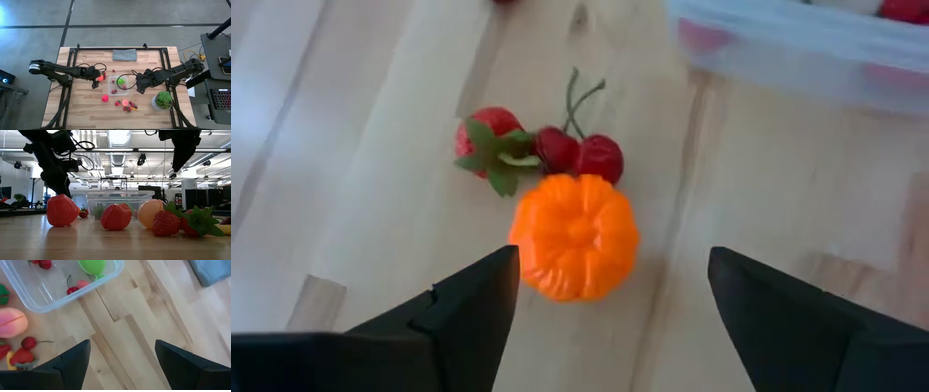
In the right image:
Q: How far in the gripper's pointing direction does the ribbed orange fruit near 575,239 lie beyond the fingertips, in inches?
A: 0.8 in
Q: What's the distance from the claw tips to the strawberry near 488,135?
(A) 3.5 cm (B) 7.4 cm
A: (B) 7.4 cm
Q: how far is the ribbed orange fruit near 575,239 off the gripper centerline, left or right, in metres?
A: left: 0.013 m
